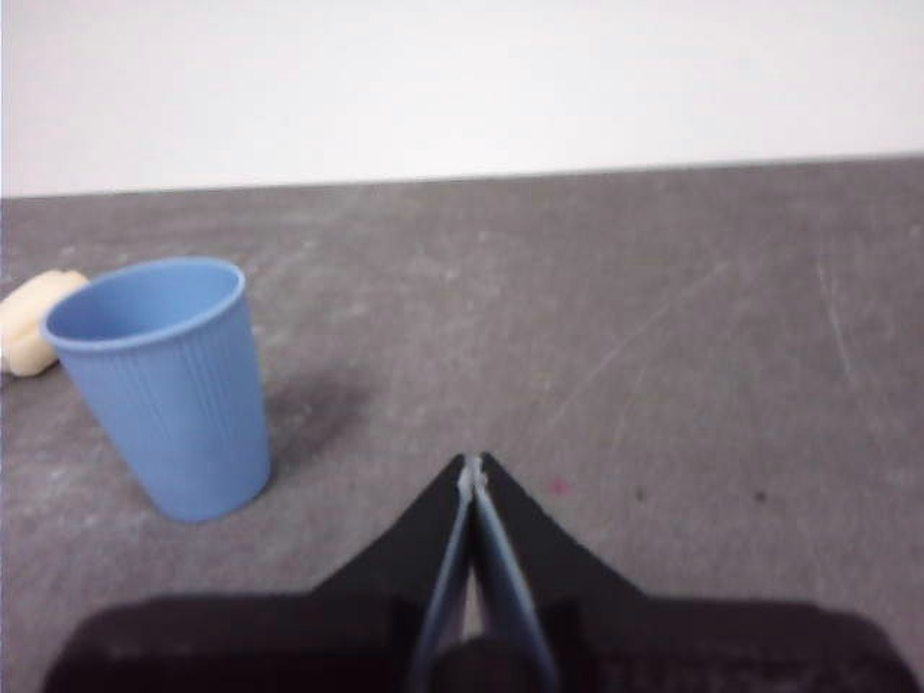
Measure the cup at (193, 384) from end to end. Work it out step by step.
Real size ≈ 12.1 cm
Edges: (121, 269), (260, 489)
Size in pixels = √((260 − 121)² + (489 − 269)²) = 260 px
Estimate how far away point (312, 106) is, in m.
0.737
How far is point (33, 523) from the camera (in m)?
0.315
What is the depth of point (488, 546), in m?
0.103
